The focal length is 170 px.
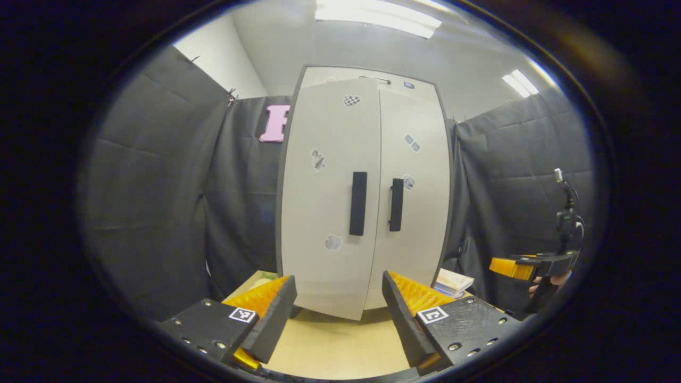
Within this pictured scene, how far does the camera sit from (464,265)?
38.91 inches

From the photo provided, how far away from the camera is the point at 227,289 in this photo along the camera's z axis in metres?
0.804

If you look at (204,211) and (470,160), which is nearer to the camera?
(204,211)

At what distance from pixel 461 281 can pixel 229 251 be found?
1.296 meters

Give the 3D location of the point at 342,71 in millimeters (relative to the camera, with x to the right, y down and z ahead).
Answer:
(10, -537, 491)

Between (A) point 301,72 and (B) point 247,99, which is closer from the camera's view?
(A) point 301,72

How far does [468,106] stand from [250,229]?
354.4cm

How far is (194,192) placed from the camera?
0.729m

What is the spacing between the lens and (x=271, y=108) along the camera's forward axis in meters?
1.018

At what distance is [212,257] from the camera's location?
2.604 ft

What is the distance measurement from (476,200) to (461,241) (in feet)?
1.301

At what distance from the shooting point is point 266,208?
966 millimetres

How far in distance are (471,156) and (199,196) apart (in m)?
1.943

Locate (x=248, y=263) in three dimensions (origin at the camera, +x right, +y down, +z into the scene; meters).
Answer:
(-0.611, 0.522, 0.920)

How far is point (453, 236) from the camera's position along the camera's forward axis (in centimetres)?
105.9

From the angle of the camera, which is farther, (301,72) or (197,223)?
(197,223)

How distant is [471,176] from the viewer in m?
1.024
